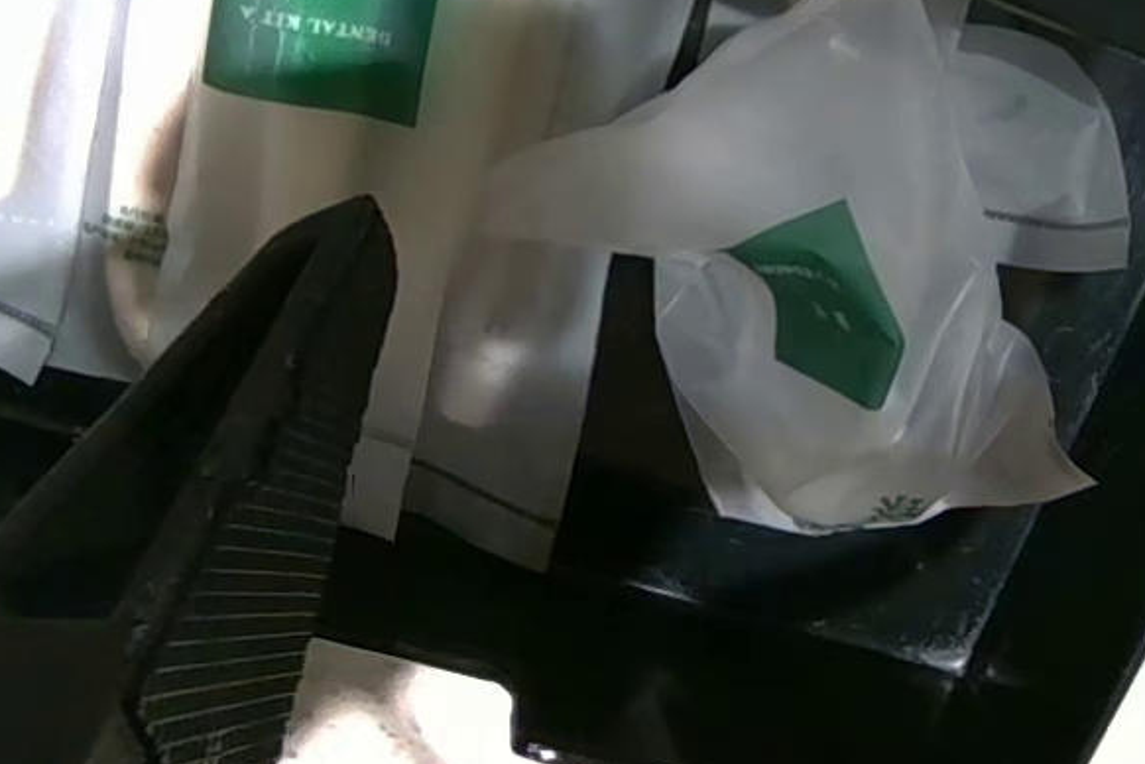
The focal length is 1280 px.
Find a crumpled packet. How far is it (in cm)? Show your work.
Pixel: (848, 282)
Edge pixels: (691, 75), (845, 528)
Apparent span = √((845 − 691)² + (528 − 75)²) = 478 px
Actual span ≈ 6.7 cm
Distance from the camera = focal length × actual span / apparent span = 1280 × 6.7 / 478 = 17.9 cm
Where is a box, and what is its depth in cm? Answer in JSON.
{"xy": [827, 757], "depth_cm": 18.6}
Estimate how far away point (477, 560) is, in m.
0.192
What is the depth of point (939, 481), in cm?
17.9
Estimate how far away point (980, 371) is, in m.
0.174
